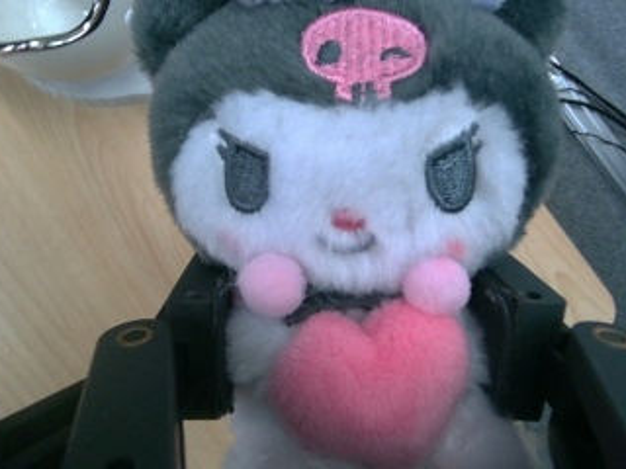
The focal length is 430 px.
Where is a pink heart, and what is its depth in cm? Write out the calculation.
Pixel: (368, 382)
Edge pixels: (285, 354), (453, 405)
Span in pixels = √((453 - 285)² + (405 - 354)²) = 176 px
Physical span ≈ 2.9 cm
Depth = focal length × physical span / span in pixels = 430 × 2.9 / 176 = 7.1 cm
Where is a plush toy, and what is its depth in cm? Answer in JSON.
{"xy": [355, 122], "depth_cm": 6.9}
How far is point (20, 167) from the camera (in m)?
0.30
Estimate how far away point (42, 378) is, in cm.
29.0
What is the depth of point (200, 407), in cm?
7.7
